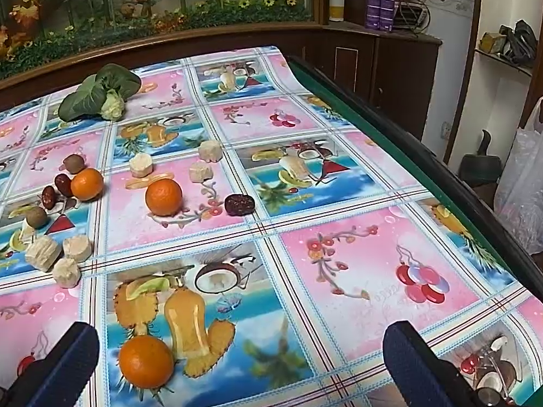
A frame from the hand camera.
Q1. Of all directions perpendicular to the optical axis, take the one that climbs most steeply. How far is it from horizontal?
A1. Approximately 54°.

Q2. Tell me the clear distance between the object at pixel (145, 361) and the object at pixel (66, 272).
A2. Approximately 89 mm.

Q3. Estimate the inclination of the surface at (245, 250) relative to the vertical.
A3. Approximately 90°.

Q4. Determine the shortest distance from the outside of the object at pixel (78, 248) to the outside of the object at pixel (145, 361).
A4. Approximately 107 mm.

